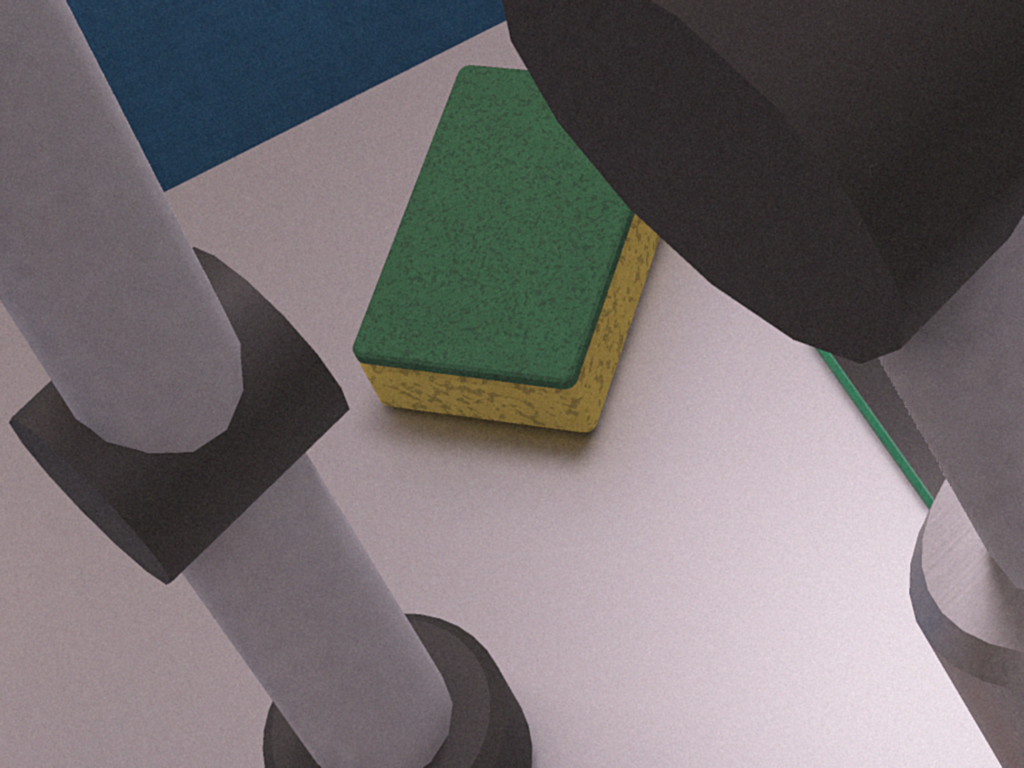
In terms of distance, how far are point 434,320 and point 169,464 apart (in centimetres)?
24.5

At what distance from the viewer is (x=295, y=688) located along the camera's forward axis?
2.717ft

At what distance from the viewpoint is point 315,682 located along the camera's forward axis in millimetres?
825

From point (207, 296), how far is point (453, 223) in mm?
283

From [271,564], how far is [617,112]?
0.467 m

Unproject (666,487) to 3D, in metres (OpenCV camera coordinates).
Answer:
(0.046, 0.031, 0.946)

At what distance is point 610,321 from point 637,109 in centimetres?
64.6

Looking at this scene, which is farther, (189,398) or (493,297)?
(493,297)

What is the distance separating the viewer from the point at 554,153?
986 mm

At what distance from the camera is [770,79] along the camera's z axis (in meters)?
0.289

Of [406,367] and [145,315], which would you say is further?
[406,367]

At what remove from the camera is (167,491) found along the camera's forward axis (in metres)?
0.728

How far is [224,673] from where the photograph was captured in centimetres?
95.2

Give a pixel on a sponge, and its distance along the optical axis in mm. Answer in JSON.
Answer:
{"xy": [505, 269], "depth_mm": 967}

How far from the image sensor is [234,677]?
0.950 meters

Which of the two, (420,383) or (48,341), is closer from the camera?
(48,341)

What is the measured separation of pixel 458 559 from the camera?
95.2cm

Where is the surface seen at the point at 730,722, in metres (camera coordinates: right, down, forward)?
(0.062, 0.097, 0.898)
